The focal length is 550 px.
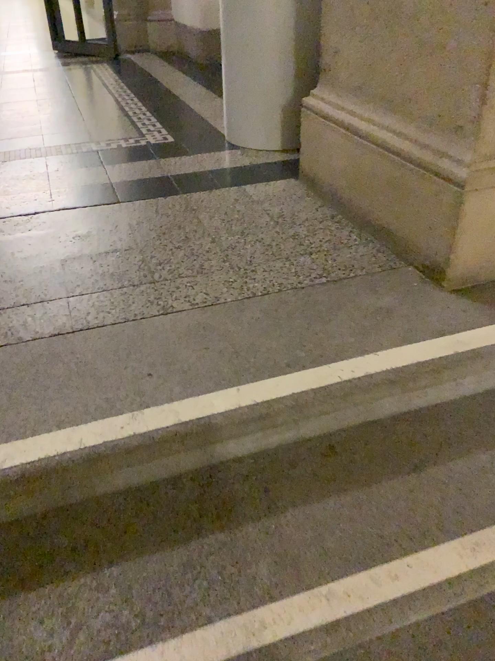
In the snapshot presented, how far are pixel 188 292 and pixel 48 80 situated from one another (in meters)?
3.27

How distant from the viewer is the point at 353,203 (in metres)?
1.56

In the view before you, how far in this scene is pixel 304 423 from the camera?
105 cm

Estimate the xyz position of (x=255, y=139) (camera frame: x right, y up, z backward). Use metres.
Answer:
(0.03, 0.72, -2.16)

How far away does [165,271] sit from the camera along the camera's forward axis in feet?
4.51

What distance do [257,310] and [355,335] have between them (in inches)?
8.8

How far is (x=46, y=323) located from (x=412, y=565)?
860mm

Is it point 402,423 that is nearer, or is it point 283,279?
point 402,423

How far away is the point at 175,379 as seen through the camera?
3.33 feet

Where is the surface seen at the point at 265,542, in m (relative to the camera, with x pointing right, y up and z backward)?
(0.03, -0.36, -0.90)

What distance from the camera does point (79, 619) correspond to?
2.62 feet

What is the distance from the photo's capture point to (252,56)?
6.61 ft

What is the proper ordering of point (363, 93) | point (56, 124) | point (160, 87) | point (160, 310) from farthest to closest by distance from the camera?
point (160, 87) → point (56, 124) → point (363, 93) → point (160, 310)

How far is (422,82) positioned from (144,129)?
5.59 feet

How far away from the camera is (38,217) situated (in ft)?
5.61

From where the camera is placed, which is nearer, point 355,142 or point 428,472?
point 428,472

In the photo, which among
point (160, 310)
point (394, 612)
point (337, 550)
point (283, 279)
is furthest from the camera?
point (283, 279)

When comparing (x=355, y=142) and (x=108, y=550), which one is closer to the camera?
(x=108, y=550)

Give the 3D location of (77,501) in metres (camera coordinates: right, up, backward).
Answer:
(-0.30, -0.31, -0.96)

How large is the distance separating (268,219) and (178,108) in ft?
5.52

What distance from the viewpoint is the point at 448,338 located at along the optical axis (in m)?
1.09

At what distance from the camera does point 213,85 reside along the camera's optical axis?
146 inches

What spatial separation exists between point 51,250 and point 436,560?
1.19 metres
